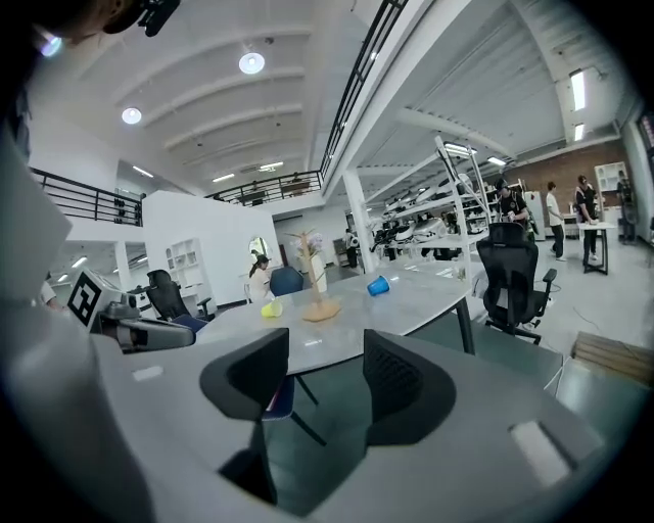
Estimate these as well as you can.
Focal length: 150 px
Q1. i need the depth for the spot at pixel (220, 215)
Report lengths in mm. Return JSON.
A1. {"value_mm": 3395}

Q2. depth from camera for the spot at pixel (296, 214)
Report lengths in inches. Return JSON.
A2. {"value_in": 231.8}

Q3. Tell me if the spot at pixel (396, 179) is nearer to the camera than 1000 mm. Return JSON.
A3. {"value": false}

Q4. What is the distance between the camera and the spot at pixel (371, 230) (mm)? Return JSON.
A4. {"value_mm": 3050}

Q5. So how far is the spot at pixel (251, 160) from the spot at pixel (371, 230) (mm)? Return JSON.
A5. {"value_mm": 7389}

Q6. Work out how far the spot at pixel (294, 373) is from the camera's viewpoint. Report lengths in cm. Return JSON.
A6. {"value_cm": 30.9}

